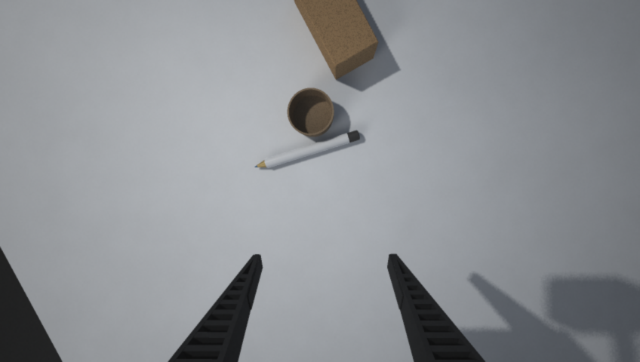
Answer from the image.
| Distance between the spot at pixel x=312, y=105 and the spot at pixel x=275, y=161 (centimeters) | 6.8 |
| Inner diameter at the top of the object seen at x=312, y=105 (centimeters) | 4.1 |
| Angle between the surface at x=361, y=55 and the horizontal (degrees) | 89 |
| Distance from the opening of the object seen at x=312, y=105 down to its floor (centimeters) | 1.9 |
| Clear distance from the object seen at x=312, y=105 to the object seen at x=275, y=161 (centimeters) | 0.6 |
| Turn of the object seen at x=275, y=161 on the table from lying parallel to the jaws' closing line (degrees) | 16 |
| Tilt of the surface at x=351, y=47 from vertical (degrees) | 90 |
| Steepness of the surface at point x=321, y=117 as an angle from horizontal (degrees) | 0 |
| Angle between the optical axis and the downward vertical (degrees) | 5 |
